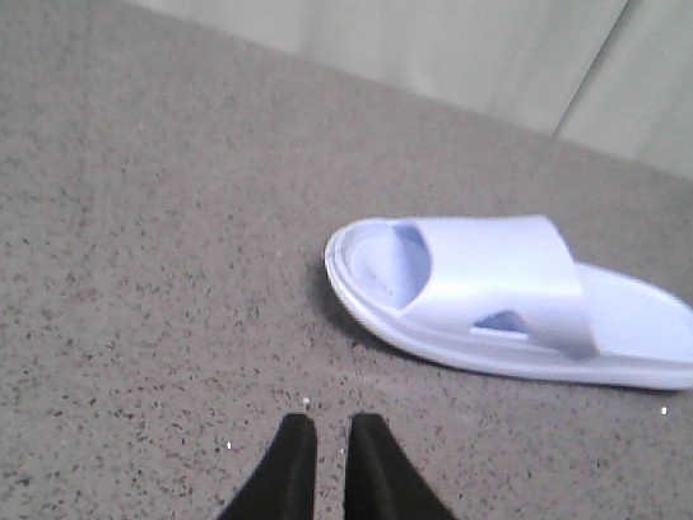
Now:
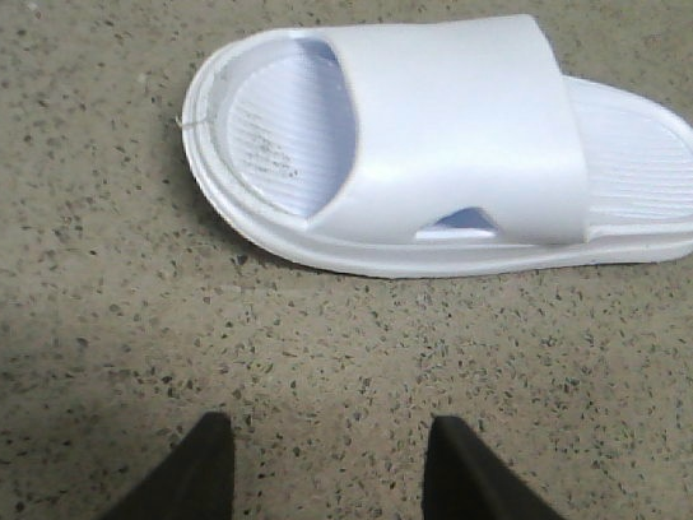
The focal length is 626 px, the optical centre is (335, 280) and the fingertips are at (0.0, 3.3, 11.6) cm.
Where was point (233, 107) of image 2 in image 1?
[354, 252]
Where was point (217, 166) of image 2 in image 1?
[345, 273]
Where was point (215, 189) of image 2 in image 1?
[343, 286]
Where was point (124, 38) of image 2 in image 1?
[286, 225]
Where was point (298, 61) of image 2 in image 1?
[392, 239]
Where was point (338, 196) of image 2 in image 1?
[419, 296]
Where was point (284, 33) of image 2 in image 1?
[384, 222]
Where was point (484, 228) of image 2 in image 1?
[520, 332]
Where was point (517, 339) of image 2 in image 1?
[556, 425]
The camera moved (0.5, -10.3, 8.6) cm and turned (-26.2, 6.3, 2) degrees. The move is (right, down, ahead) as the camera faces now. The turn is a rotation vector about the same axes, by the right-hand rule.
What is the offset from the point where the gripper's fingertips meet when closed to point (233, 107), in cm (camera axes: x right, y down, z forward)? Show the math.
Same point in image 1: (354, 252)
Lens distortion: small
Corrected for the turn = (354, 252) rotated by (26.2, -6.3, -2) degrees = (275, -64)
Shift in y = -64 − 107 = -171 px
Pixels from centre = -64 − 280 = -344 px
Depth = (focal length × move down − pixels from centre × move ahead) / shift = (626 × (-10.3) − (-344) × 8.6) / (-171) = (-6447.8 − (-2958.4)) / (-171) = -3489.4 / (-171) = 20.4 cm
Right of the camera = (x − centre x) × depth / focal length = (233 − 335) × 20.4 / 626 = -3.3 cm
Down from the camera = (y − centre y) × depth / focal length = (107 − 280) × 20.4 / 626 = -5.6 cm
Offset = (right, down, depth) − fingertips = (-3.3, -5.6, 20.4) − (0.0, 3.3, 11.6) = (-3.3, -8.9, 8.8) cm
Between the fingers? no
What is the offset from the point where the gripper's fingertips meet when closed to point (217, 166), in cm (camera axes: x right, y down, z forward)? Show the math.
Same point in image 1: (345, 273)
Lens distortion: small
Corrected for the turn = (345, 273) rotated by (26.2, -6.3, -2) degrees = (266, -37)
Shift in y = -37 − 166 = -203 px
Pixels from centre = -37 − 280 = -317 px
Depth = (focal length × move down − pixels from centre × move ahead) / shift = (626 × (-10.3) − (-317) × 8.6) / (-203) = (-6447.8 − (-2726.2)) / (-203) = -3721.6 / (-203) = 18.3 cm
Right of the camera = (x − centre x) × depth / focal length = (217 − 335) × 18.3 / 626 = -3.4 cm
Down from the camera = (y − centre y) × depth / focal length = (166 − 280) × 18.3 / 626 = -3.3 cm
Offset = (right, down, depth) − fingertips = (-3.4, -3.3, 18.3) − (0.0, 3.3, 11.6) = (-3.4, -6.6, 6.7) cm
Between the fingers? no
